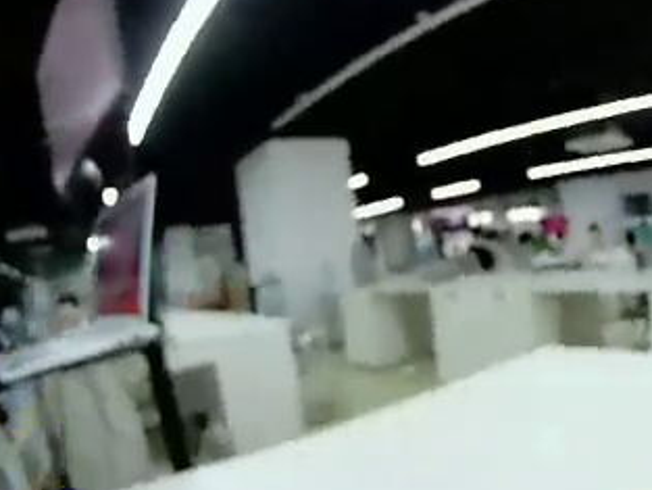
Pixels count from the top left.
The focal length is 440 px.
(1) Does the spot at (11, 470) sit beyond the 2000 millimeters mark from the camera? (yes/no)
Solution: No
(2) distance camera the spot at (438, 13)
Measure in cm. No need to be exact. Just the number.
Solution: 267
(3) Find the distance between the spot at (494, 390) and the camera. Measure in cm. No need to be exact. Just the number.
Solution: 67
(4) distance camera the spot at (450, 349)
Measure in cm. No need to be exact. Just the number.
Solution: 283
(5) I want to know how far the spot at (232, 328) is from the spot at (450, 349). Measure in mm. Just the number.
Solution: 1533
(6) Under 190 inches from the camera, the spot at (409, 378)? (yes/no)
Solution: Yes
